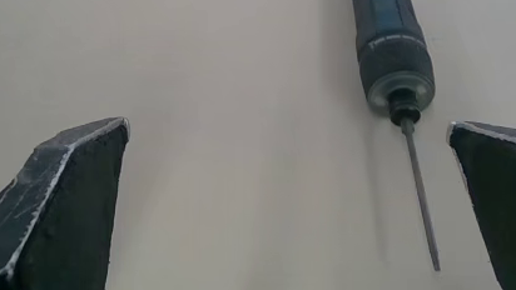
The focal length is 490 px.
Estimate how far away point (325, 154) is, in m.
0.23
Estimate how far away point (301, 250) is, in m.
0.20
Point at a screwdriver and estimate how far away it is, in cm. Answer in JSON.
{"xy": [397, 74], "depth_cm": 24.1}
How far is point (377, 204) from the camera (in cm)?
21.4
